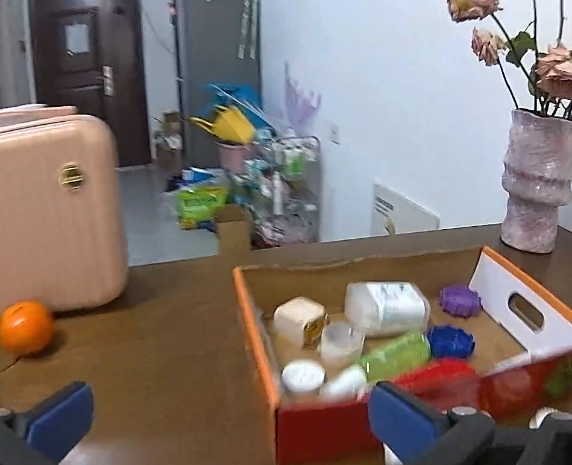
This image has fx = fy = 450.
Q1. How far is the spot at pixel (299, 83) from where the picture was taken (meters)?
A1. I'd estimate 2.369 meters.

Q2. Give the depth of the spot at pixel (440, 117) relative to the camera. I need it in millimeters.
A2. 1295 millimeters or so.

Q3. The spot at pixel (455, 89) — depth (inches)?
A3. I'd say 47.5 inches.

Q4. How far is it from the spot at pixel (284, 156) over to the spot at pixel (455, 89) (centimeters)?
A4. About 100.5 centimeters apart.

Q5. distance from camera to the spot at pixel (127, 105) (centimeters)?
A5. About 435.9 centimeters.

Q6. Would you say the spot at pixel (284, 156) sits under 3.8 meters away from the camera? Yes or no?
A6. Yes

